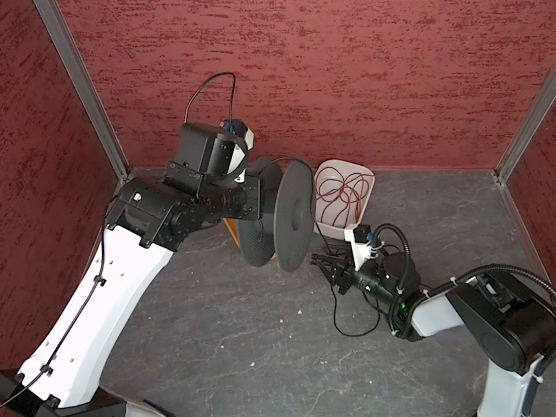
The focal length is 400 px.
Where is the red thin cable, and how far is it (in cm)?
(350, 187), 117.8 cm
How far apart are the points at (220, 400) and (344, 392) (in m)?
0.259
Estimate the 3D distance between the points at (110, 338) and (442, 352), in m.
0.724
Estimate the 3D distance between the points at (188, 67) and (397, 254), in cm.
68.3
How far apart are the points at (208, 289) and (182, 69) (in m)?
0.557
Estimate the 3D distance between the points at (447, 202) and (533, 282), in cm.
30.0
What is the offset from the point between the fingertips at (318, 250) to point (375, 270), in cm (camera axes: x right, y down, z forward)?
11.4, 3.5, -6.9
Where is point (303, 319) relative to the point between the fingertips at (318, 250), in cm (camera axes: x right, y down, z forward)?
-3.1, 16.8, 4.6
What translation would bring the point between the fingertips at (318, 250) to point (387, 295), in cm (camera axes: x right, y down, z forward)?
13.2, 7.9, -9.9
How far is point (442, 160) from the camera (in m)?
1.242
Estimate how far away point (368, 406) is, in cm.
81.7
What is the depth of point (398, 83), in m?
1.031
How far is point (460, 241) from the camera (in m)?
1.083
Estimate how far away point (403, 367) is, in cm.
86.6
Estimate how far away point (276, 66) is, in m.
0.991
